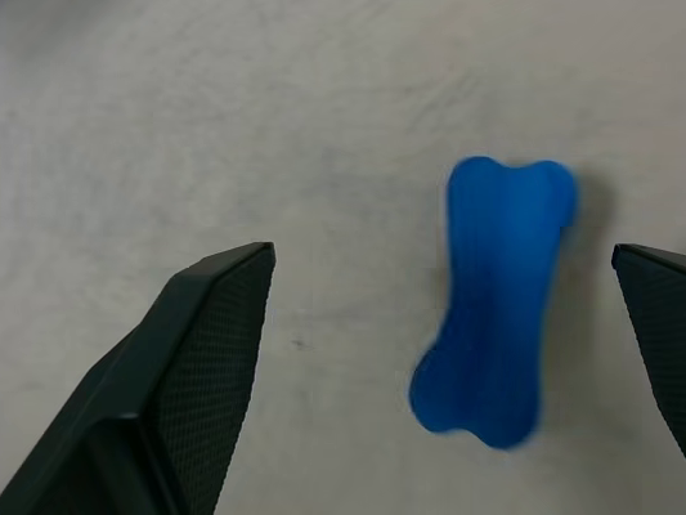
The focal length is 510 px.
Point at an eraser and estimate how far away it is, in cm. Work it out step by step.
Position in the image: (496, 298)
Edge pixels: (468, 431), (517, 167)
Apparent size = sqrt((517 - 468)^2 + (431 - 167)^2) = 269 px
Physical size: about 6.8 cm
Depth = focal length * physical size / apparent size = 510 * 6.8 / 269 = 12.9 cm
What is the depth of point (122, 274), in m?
0.175
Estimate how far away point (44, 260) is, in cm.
18.4
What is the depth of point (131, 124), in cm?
18.8
